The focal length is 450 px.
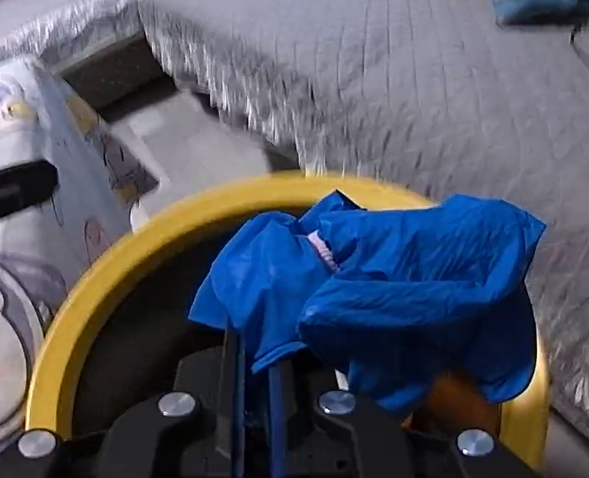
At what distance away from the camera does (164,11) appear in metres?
0.998

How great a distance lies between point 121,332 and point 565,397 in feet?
1.480

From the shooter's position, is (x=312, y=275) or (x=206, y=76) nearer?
(x=312, y=275)

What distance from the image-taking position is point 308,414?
0.279 feet

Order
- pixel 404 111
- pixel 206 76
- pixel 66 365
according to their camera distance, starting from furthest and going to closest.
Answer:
pixel 206 76 > pixel 404 111 > pixel 66 365

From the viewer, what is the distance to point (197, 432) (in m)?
0.078

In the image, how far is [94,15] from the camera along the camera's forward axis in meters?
1.165

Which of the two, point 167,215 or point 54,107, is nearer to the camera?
point 167,215

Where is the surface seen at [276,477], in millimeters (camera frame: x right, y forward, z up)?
(-2, 72, -42)

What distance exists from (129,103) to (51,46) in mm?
386

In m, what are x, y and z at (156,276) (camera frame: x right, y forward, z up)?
(-0.088, 0.280, -0.025)

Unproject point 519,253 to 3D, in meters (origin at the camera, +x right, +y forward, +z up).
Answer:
(0.059, 0.106, -0.005)

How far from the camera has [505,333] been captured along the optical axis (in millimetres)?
111

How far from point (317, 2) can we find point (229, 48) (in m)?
0.185

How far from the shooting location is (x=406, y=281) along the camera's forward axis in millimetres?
106

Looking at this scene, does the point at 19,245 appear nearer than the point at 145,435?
No

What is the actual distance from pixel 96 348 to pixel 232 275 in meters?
0.188

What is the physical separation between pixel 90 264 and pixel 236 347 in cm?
37.5

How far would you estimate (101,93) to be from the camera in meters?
1.364

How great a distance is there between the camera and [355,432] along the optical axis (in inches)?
2.95

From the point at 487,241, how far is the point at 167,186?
1127 millimetres

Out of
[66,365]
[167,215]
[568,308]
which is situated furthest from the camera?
[568,308]

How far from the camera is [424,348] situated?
107 mm
